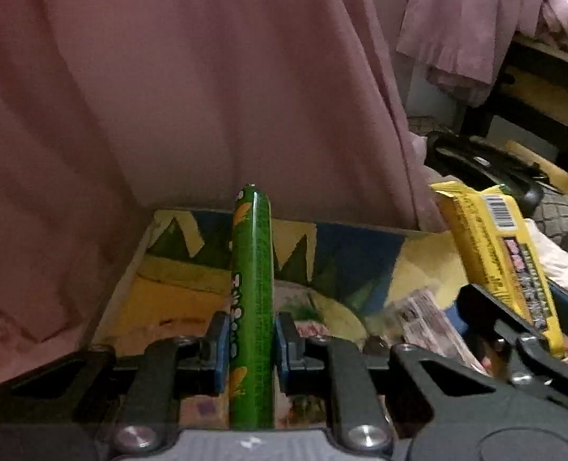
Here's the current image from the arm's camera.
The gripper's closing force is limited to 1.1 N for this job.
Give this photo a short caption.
Gripper holding a slim green tube
depth from camera for the point at 106,96
~28.4 cm
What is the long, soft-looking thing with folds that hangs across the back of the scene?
It is a dusky pink cloth that looks like a curtain.
How far do you reckon the curtain seen at 91,45 is from the spot seen at 139,278?
~21.8 cm
The spot seen at 139,278 is how far from the camera?
~35.9 cm
i need the depth for the curtain seen at 91,45
~25.0 cm
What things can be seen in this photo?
There is a black gripper, a slim green tube, a yellow packet with a barcode, a colourful printed surface and pink hanging fabric.
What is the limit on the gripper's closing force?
The closing force is limited to 1.1 N.
